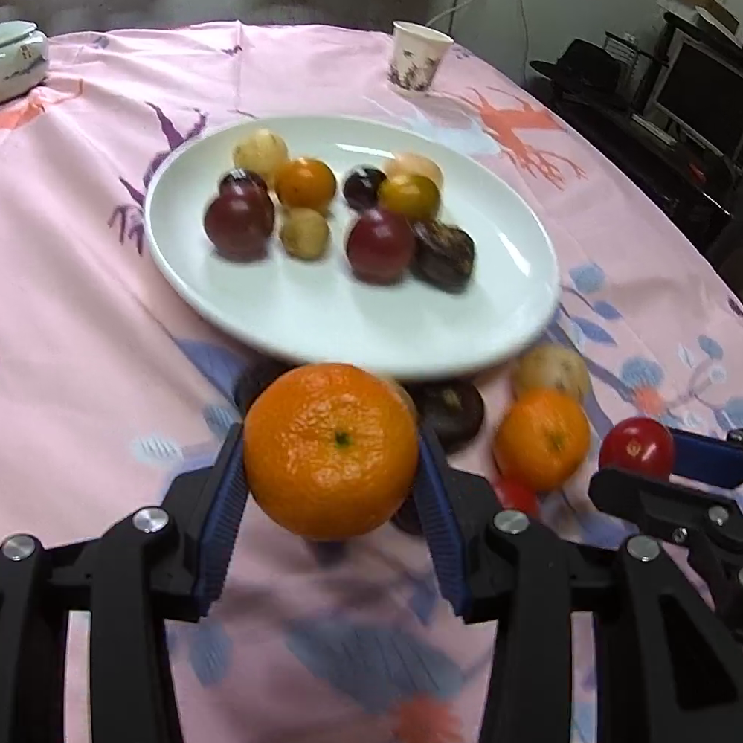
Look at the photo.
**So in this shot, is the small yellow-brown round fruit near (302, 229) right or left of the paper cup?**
left

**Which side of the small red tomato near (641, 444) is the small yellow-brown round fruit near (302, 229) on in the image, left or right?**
left

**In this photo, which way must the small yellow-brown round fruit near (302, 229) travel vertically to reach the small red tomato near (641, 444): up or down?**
down

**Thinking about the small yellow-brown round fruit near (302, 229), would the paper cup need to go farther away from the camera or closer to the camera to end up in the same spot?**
closer

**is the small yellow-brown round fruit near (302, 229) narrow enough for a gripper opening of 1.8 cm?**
no

